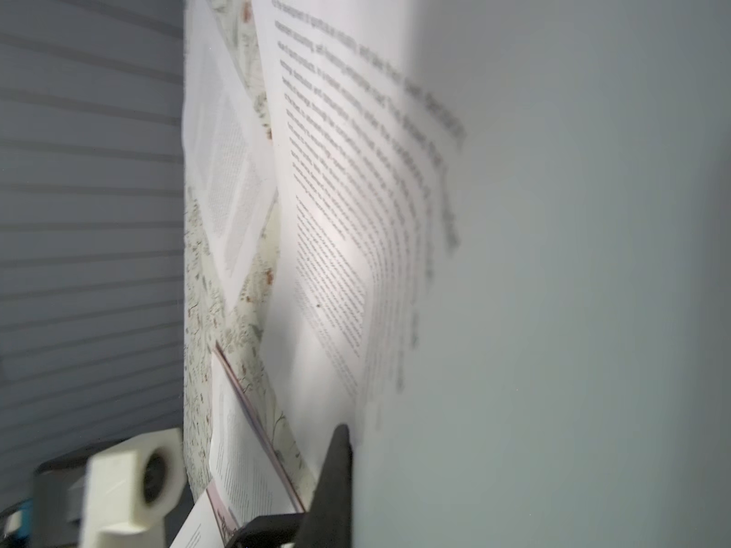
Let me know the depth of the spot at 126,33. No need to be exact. I'd estimate 15 in.
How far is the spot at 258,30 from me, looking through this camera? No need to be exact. Its depth is about 9 in.
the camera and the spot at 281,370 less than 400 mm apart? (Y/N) Y
